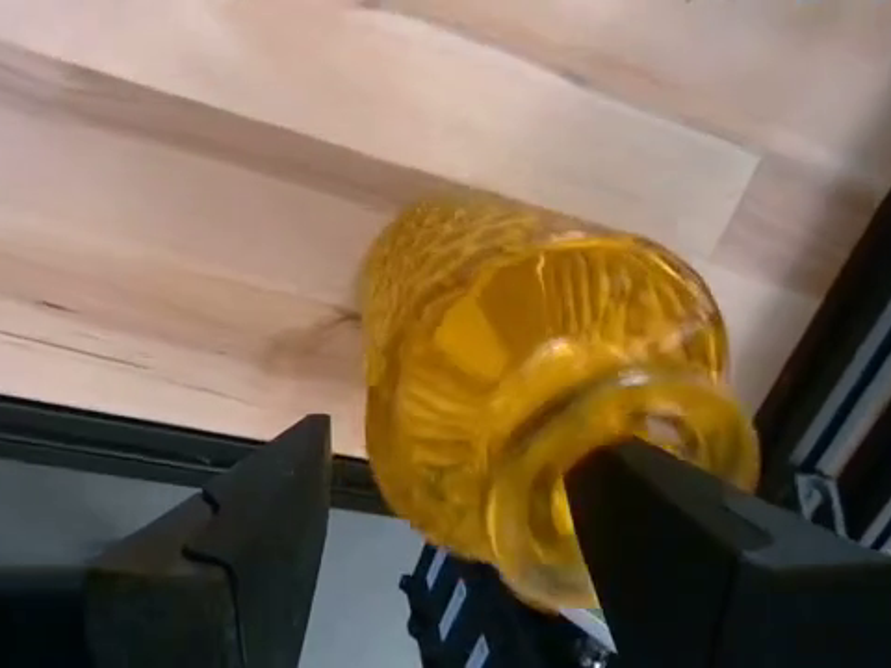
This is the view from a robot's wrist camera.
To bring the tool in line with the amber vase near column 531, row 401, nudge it right.
